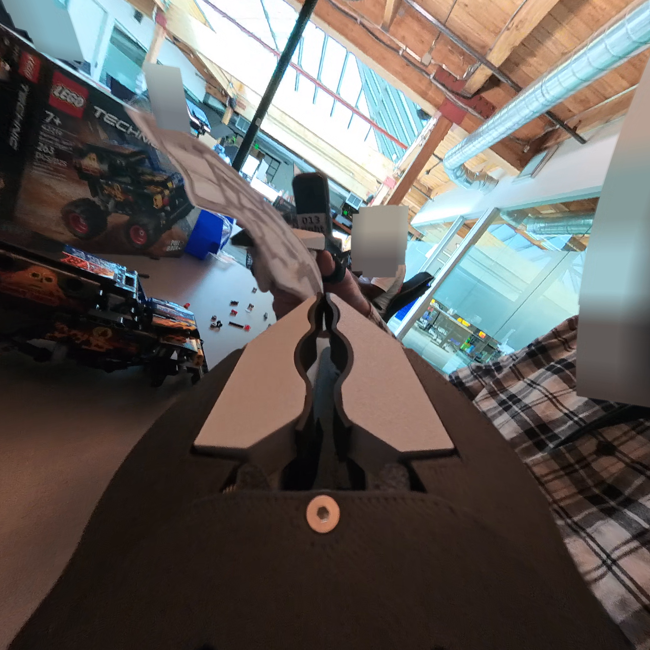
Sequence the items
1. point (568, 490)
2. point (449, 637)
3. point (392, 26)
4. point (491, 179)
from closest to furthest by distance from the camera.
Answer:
point (449, 637)
point (568, 490)
point (392, 26)
point (491, 179)

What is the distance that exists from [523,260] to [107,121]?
3611 millimetres

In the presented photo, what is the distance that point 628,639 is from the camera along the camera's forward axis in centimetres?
15.7

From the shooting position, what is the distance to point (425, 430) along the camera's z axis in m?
0.068

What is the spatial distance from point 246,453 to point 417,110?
516.5cm

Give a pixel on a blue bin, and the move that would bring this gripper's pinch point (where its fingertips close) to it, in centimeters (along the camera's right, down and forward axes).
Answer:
(207, 232), offset (-24.2, -17.6, 40.9)

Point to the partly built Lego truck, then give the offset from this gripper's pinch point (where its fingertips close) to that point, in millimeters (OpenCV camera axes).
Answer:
[105, 316], offset (-162, 9, 49)

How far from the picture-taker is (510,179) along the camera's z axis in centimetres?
395.2

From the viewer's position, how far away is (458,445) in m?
0.065

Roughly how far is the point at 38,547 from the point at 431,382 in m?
0.202

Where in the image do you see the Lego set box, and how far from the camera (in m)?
[87, 169], 0.314 m

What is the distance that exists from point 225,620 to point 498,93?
497.3 centimetres

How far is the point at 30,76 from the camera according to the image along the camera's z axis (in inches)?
9.67

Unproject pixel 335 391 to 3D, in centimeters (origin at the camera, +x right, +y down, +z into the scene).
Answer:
(0.3, 1.9, 7.9)

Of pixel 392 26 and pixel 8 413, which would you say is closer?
pixel 8 413

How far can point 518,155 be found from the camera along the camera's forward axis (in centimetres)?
365.3

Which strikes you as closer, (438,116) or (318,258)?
(318,258)

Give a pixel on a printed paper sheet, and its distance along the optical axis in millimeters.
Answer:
(225,186), 149 millimeters

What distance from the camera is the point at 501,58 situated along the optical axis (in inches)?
107.36

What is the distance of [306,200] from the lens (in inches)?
13.61

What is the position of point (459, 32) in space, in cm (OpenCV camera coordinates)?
(152.5, -330.5, 308.3)
